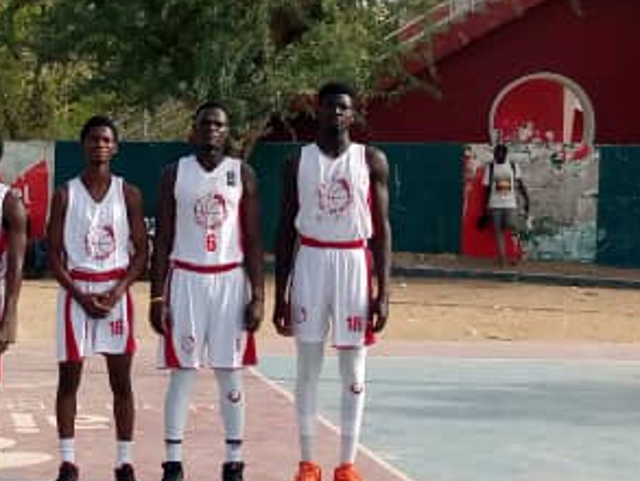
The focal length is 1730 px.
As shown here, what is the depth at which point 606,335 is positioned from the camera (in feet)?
64.8

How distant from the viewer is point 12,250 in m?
8.87

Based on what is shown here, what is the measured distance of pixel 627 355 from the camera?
686 inches

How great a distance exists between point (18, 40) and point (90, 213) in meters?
22.7

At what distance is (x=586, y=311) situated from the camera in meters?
22.2

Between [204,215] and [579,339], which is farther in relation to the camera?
[579,339]

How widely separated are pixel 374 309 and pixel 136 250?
1300 mm

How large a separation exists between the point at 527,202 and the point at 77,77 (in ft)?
48.9

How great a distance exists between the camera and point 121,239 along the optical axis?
29.9ft

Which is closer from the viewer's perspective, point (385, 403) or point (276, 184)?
point (385, 403)

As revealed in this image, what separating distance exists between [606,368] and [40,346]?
522 centimetres

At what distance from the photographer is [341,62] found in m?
27.0

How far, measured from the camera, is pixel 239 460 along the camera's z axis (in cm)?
932

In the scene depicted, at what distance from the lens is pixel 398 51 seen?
2859cm

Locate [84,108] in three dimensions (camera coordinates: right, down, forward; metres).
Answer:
(-6.38, -3.61, 46.85)

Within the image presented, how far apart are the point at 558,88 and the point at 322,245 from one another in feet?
71.4

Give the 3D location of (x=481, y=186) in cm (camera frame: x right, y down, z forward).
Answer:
(240, -81, 2684)

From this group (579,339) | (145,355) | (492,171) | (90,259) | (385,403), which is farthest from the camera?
(492,171)

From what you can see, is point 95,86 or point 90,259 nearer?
point 90,259

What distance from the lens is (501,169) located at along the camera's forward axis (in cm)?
2613

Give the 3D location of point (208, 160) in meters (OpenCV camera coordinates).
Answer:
(-0.58, -0.42, 9.11)

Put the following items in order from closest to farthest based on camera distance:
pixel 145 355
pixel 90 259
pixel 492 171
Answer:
1. pixel 90 259
2. pixel 145 355
3. pixel 492 171

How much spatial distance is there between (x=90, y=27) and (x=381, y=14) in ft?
15.6
